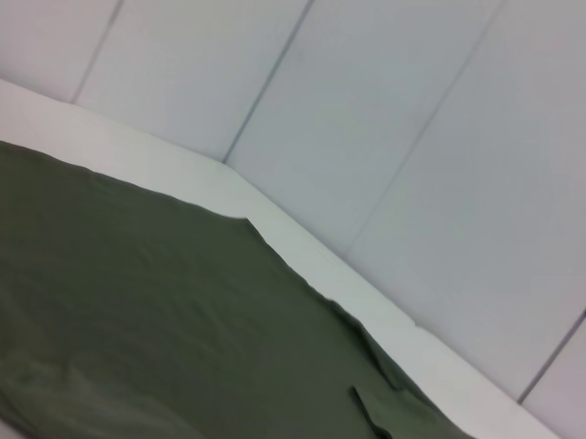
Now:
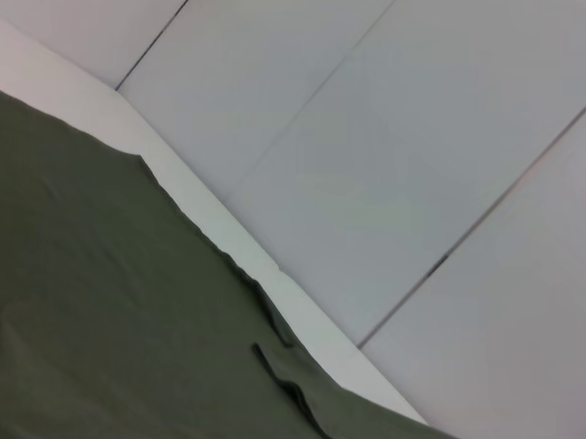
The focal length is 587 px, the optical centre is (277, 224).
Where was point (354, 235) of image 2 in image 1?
[491, 279]
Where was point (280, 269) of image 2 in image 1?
[414, 323]
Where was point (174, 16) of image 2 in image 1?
[267, 84]
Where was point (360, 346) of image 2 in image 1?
[520, 401]
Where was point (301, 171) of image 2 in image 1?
[420, 217]
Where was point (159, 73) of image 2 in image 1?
[261, 141]
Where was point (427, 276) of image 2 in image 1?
[583, 316]
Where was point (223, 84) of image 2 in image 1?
[325, 141]
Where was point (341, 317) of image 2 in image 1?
[491, 370]
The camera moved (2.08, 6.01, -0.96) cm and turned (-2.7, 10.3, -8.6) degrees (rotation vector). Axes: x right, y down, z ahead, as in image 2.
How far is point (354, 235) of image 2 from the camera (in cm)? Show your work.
In image 1: (491, 279)
Lens distortion: small
With the camera's turn undone = (491, 279) rotated by (2.7, -10.3, 8.6) degrees = (369, 271)
Parallax in y = 271 - 235 = 36 px
Pixels from centre = 271 - 224 = 47 px
Depth = (focal length × move down - pixels from centre × move ahead) / parallax = (587 × 6.01 - 47 × (-0.96)) / 36 = (3527.87 - (-45.12)) / 36 = 3572.99 / 36 = 99.2 cm
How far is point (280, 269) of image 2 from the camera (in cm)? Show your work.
In image 1: (414, 323)
Lens distortion: small
With the camera's turn undone = (414, 323) rotated by (2.7, -10.3, 8.6) degrees = (292, 304)
Parallax in y = 304 - 269 = 35 px
Pixels from centre = 304 - 224 = 80 px
Depth = (focal length × move down - pixels from centre × move ahead) / parallax = (587 × 6.01 - 80 × (-0.96)) / 35 = (3527.87 - (-76.8)) / 35 = 3604.67 / 35 = 103.0 cm
